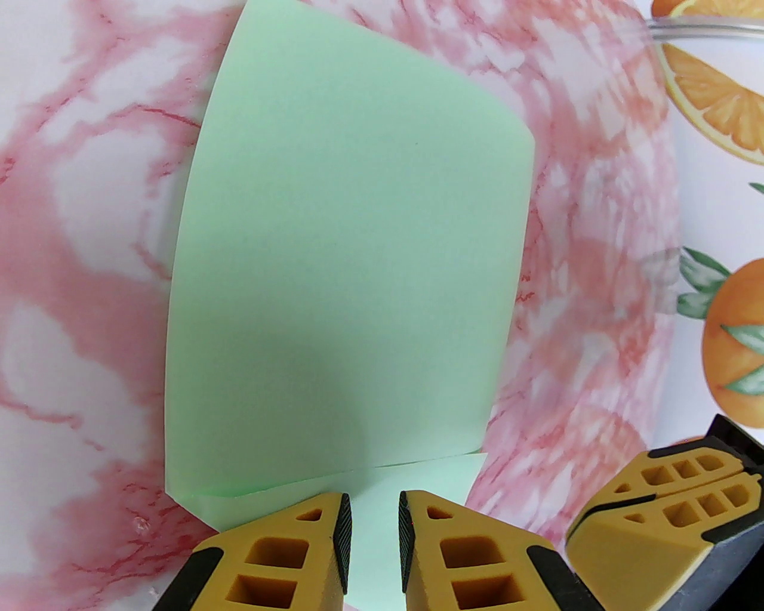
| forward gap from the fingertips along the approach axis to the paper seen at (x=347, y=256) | 2 centimeters |
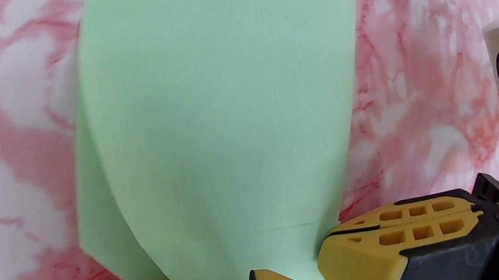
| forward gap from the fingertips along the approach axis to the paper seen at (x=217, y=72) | 3 centimeters |
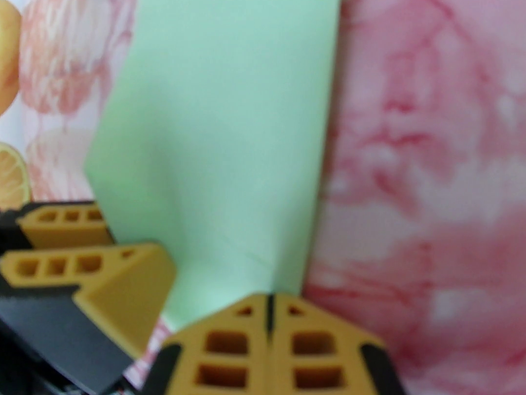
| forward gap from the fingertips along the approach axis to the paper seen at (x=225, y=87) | 3 centimeters |
